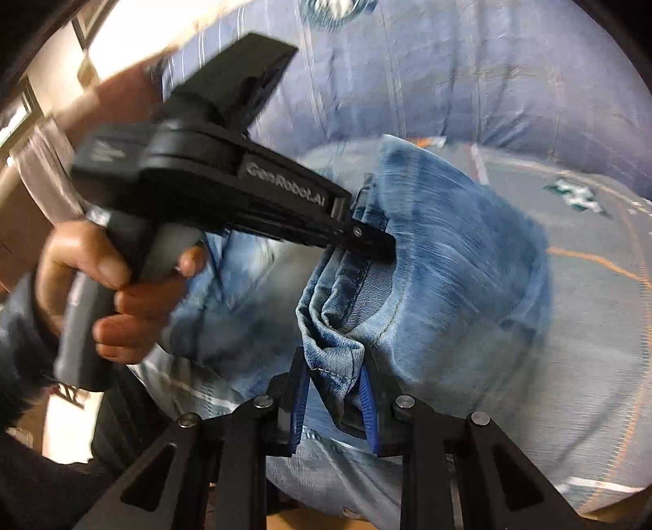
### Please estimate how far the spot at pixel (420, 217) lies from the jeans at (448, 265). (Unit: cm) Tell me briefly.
approx 3.1 cm

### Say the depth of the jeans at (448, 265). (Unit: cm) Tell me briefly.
Around 11.9 cm.

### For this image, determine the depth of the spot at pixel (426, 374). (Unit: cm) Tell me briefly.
That's 11.6 cm.

